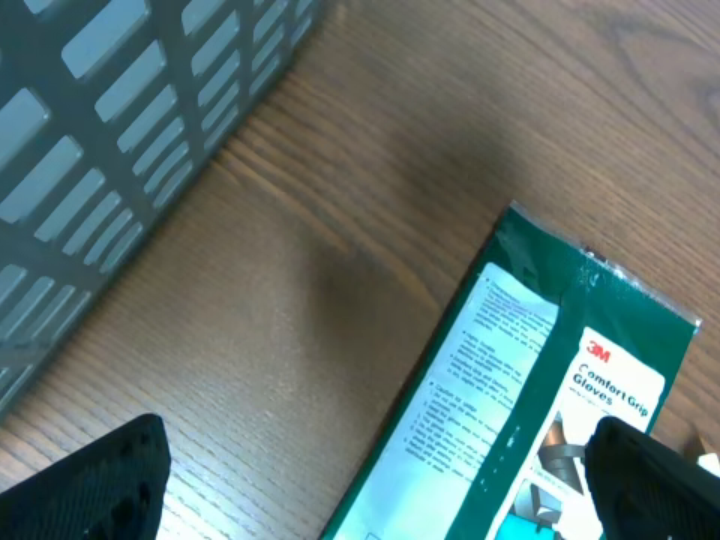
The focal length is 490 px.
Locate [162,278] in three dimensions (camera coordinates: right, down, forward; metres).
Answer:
(-0.108, 0.004, 0.269)

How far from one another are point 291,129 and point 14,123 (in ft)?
0.658

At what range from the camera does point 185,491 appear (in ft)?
0.811

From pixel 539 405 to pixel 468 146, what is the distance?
165 mm

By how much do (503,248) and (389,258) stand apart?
7.1cm

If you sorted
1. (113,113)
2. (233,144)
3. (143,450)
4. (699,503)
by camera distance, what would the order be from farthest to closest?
(233,144) → (113,113) → (143,450) → (699,503)

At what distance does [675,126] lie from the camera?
34.0 centimetres

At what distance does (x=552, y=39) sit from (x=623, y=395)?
247mm

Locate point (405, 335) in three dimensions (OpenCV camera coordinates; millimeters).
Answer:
(26, 37, 280)

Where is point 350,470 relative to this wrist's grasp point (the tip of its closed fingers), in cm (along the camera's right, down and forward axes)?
(-0.7, 7.3, 16.5)

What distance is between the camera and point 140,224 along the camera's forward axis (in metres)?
0.218

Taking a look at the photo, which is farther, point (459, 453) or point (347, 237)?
point (347, 237)

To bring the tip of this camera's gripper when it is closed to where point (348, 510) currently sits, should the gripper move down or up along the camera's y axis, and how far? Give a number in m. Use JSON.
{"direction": "down", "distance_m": 0.086}

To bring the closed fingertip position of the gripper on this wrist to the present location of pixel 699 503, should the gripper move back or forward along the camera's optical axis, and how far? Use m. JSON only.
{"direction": "back", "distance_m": 0.033}

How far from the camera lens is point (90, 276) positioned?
0.668 ft

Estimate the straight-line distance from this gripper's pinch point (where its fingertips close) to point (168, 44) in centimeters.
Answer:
12.6

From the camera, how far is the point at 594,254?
0.307m

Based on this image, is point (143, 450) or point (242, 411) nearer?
point (143, 450)

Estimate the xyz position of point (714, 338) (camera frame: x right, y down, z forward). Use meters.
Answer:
(0.231, 0.044, 0.307)

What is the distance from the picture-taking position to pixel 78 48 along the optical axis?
0.372 ft

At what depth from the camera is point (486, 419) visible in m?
0.259

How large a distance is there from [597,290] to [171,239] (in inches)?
9.97

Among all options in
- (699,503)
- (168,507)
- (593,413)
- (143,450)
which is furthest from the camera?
(593,413)

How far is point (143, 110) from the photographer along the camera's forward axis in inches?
6.11

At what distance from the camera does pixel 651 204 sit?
323 millimetres

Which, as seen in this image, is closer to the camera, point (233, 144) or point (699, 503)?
point (699, 503)

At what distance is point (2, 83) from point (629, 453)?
137 millimetres
